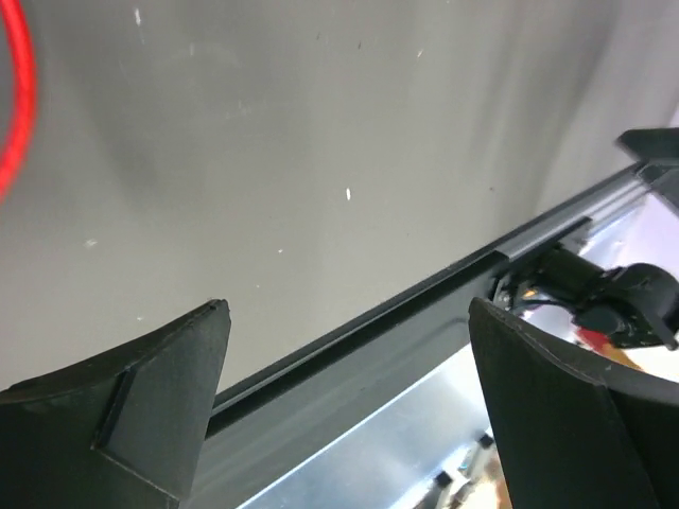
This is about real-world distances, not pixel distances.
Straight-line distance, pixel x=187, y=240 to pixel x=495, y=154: 0.25 m.
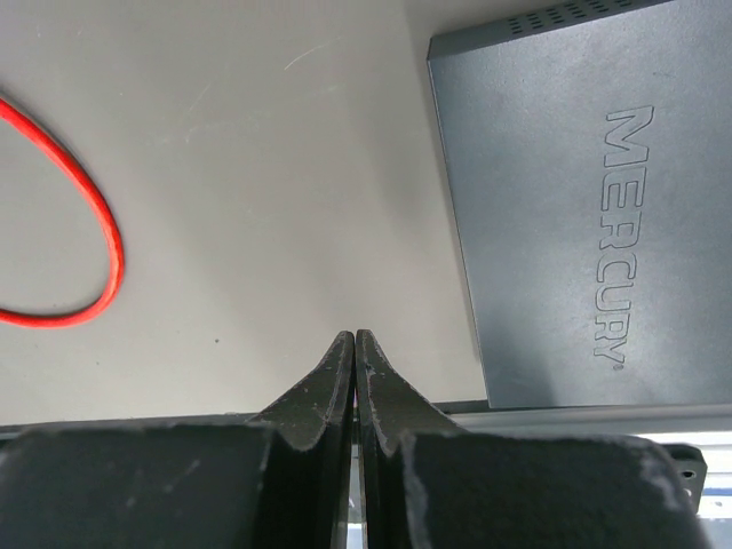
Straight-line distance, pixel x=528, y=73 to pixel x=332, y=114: 0.07 m.
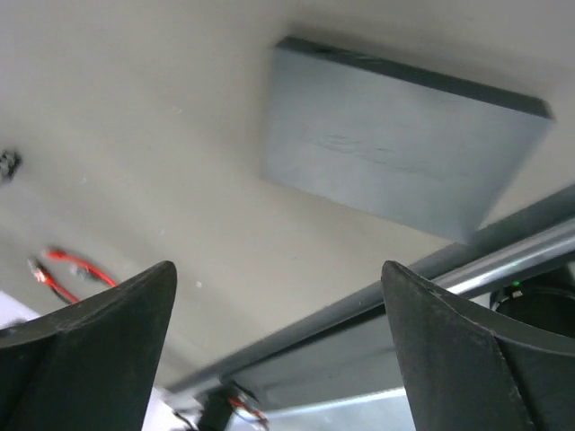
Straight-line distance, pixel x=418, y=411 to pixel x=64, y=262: 0.61 m.
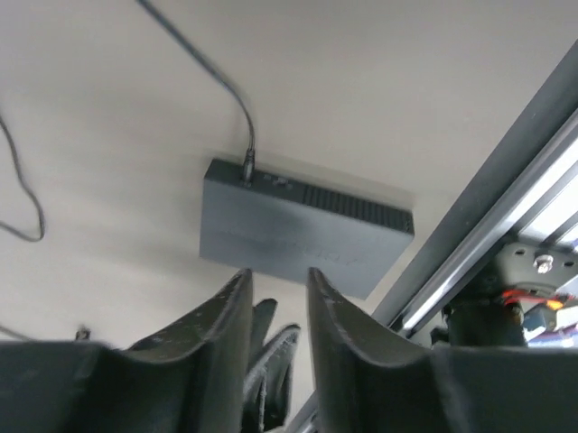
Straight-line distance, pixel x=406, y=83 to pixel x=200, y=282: 0.30 m.
